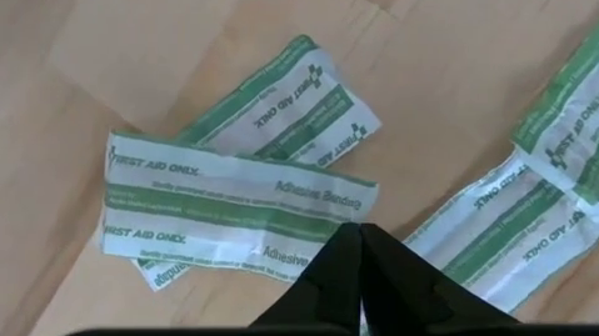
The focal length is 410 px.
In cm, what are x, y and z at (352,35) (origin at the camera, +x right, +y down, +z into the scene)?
(1.5, -3.8, 11.7)

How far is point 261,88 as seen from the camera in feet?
0.393

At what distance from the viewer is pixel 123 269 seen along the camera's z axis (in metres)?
0.131

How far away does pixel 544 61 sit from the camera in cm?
10.7

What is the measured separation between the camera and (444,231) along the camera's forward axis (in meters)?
0.112

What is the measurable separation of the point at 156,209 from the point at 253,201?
2.9 centimetres

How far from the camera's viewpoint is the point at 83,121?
0.131 m

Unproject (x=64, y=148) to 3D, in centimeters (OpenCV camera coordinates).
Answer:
(-7.4, -0.6, 13.3)

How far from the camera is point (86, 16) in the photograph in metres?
0.129

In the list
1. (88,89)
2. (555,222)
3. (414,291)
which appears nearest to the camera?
(414,291)

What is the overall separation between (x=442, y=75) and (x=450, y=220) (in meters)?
0.041

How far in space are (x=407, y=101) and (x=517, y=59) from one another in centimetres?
3.2

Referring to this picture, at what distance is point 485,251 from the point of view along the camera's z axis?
0.362 ft

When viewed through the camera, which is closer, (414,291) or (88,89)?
(414,291)

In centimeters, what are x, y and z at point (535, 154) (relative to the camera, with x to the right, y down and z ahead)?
(6.4, -0.4, 10.5)

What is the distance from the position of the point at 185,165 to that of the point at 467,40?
87 millimetres

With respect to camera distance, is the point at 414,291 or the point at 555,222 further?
the point at 555,222

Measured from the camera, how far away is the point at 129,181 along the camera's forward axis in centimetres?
12.2

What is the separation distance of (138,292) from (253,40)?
86mm

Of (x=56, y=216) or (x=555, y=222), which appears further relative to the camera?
(x=56, y=216)

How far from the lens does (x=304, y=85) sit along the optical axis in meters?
0.118

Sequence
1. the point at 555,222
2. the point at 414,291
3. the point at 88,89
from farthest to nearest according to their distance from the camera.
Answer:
the point at 88,89 → the point at 555,222 → the point at 414,291

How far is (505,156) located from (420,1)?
50 millimetres
